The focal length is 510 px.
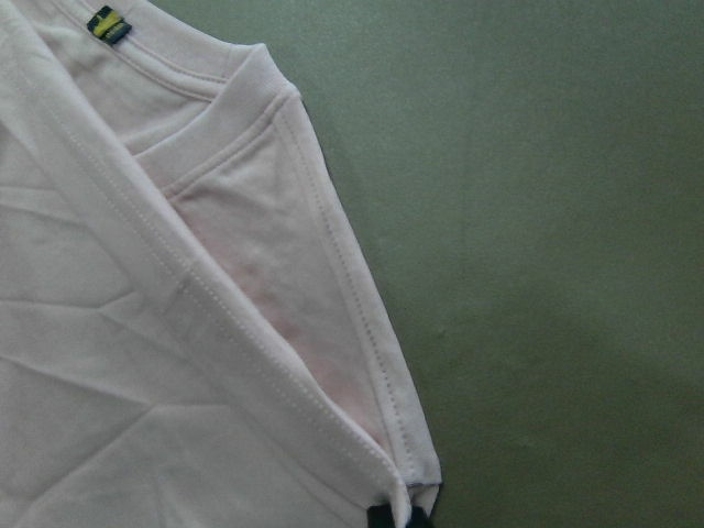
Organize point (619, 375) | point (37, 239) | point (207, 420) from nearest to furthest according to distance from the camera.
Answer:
point (619, 375) < point (207, 420) < point (37, 239)

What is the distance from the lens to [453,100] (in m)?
0.170

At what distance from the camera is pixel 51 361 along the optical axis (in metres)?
0.183

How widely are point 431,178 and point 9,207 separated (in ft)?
0.524

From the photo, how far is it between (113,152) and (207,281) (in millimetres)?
62

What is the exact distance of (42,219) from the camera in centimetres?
19.1

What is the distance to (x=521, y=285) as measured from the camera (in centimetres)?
15.8

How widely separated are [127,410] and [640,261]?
0.174 m

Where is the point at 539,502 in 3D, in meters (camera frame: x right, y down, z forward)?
(0.054, 0.070, 0.149)

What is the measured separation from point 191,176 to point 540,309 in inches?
4.97

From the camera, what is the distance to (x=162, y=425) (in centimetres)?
17.3

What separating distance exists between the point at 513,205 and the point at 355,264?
5.4 cm

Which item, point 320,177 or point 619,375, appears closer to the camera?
point 619,375

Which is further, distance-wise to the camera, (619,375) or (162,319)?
(162,319)

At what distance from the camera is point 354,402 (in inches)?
6.33

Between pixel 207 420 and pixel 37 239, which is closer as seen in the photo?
pixel 207 420

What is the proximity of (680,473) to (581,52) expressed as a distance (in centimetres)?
13.1

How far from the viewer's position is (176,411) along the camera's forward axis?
17.3 centimetres

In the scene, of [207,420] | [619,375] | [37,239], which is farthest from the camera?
[37,239]

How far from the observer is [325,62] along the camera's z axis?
18.0cm

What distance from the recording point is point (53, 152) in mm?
192

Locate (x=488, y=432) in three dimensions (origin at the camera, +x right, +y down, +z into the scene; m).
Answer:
(0.041, 0.052, 0.154)

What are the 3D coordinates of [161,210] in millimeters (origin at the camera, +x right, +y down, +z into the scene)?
(-67, -18, 178)
